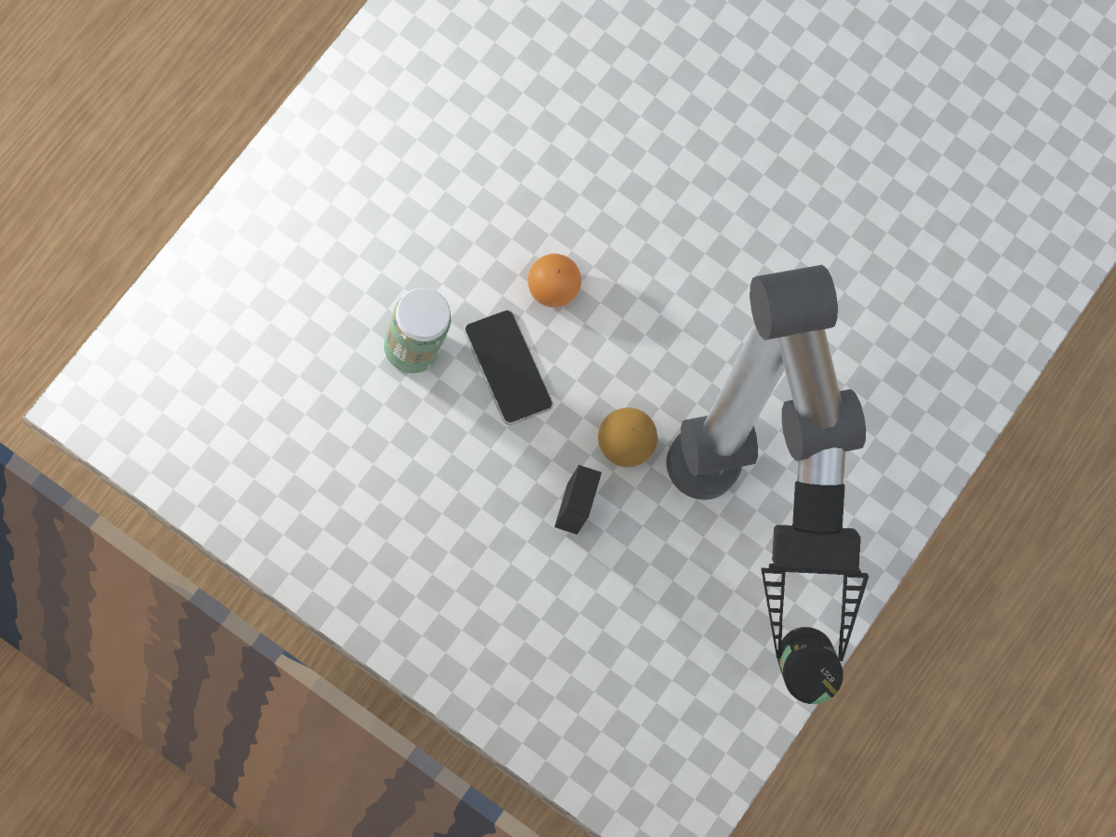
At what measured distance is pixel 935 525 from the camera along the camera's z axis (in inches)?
150.30

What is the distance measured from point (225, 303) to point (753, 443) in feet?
2.396

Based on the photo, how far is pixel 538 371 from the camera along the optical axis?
378.3cm

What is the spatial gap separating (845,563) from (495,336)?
0.639 metres

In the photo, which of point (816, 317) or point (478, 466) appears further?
point (478, 466)

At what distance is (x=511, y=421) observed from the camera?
375.5cm

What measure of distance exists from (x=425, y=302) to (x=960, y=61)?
0.922 metres

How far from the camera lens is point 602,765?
3.647 m

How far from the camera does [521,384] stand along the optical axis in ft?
12.377

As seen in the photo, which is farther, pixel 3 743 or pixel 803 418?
pixel 3 743

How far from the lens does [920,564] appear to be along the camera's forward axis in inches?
178.89

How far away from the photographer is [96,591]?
11.637 feet

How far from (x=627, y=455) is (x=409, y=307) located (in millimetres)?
353

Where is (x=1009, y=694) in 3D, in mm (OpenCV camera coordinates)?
(726, 444, 4504)

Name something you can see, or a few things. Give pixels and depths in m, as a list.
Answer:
- box (577, 499): 3.649 m

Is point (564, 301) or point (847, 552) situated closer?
point (847, 552)

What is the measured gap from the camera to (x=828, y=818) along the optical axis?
4.397 metres

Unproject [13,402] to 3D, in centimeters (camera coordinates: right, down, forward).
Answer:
(-85.2, -2.5, 438.1)
